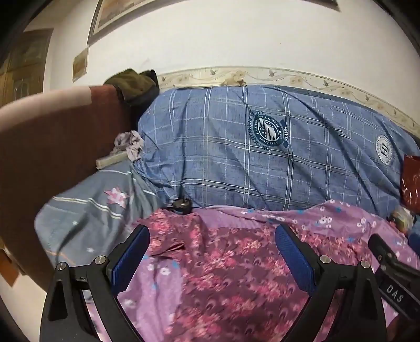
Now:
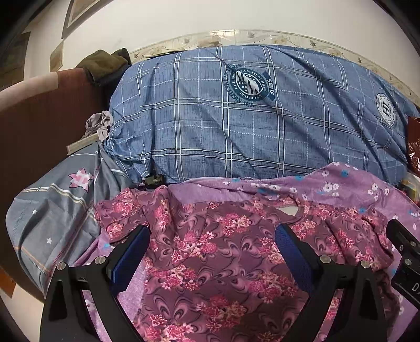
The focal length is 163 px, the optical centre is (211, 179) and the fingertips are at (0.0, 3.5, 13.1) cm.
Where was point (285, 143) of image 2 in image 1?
[292, 183]
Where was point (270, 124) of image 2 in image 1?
[282, 167]
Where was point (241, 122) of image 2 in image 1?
[259, 164]
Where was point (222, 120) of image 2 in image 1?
[244, 161]
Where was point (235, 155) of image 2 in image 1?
[252, 191]
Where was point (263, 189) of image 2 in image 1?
[271, 219]
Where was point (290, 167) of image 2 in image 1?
[295, 203]
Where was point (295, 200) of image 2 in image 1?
[295, 229]
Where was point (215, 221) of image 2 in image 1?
[235, 243]
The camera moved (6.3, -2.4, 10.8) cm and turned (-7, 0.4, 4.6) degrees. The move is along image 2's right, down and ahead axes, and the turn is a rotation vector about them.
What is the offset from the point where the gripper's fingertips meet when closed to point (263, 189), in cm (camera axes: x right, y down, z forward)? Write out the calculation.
Same point in image 1: (271, 219)
Lens distortion: too large to triangulate
Depth: about 33.2 cm
Right of the camera: about 11.0 cm
Down from the camera: about 2.1 cm
From the fingertips = (right, down, depth) - fingertips = (11.0, 2.1, 33.2) - (0.0, 3.5, 13.1) = (11.0, -1.4, 20.1) cm
Between the fingers? no
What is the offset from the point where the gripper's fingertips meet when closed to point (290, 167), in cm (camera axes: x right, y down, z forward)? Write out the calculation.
Same point in image 1: (295, 203)
Lens distortion: too large to triangulate
Depth: about 31.6 cm
Right of the camera: about 16.9 cm
Down from the camera: about -2.4 cm
From the fingertips = (right, down, depth) - fingertips = (16.9, -2.4, 31.6) - (0.0, 3.5, 13.1) = (16.9, -5.9, 18.5) cm
Between the fingers? no
